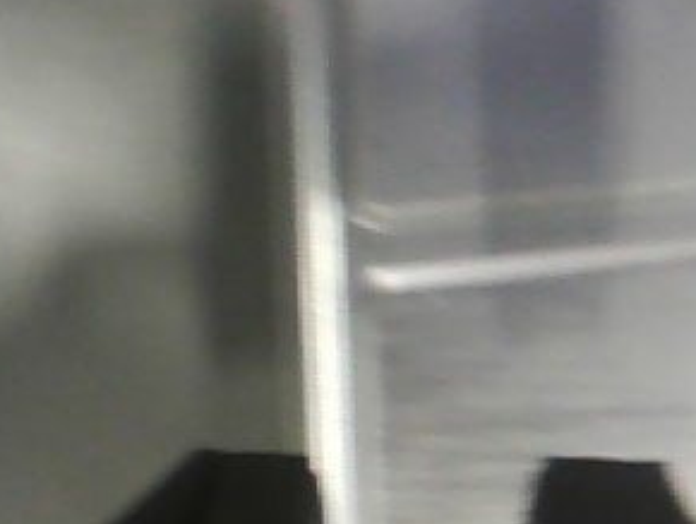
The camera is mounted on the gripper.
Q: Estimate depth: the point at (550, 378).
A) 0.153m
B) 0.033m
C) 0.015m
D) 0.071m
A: A) 0.153m
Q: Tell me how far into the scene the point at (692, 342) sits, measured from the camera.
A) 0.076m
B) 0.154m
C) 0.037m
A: B) 0.154m
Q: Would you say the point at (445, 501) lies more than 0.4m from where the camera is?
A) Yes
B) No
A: B) No
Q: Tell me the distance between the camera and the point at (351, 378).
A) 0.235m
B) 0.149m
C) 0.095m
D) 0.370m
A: B) 0.149m
